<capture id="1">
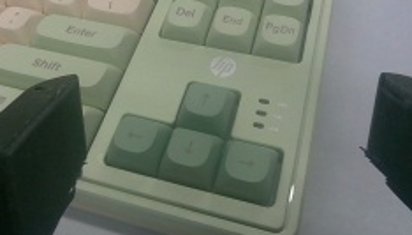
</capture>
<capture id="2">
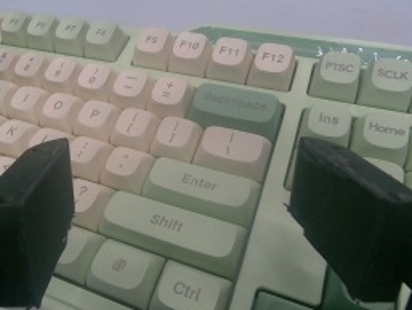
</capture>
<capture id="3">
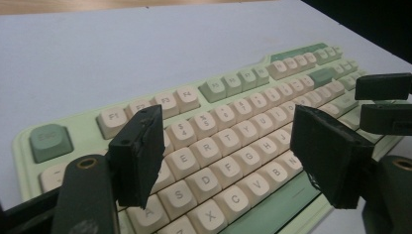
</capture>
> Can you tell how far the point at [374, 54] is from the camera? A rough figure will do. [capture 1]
183 millimetres
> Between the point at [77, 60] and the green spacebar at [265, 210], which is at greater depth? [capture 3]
the point at [77, 60]
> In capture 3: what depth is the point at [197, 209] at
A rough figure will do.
121 millimetres
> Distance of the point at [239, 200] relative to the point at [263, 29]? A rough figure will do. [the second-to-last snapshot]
95 millimetres
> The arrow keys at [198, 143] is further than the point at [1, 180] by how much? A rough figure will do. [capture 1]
60 millimetres
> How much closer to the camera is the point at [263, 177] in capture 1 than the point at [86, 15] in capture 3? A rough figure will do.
167 millimetres
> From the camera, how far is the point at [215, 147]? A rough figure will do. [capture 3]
149 millimetres
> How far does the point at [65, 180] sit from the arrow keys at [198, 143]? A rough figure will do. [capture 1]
50 millimetres
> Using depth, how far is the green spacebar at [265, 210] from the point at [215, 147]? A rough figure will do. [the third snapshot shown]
51 millimetres
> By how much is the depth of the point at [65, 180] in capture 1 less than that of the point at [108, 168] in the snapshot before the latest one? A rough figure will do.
46 millimetres
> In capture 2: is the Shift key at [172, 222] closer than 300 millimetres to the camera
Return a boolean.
true
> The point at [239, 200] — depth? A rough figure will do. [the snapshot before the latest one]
123 millimetres
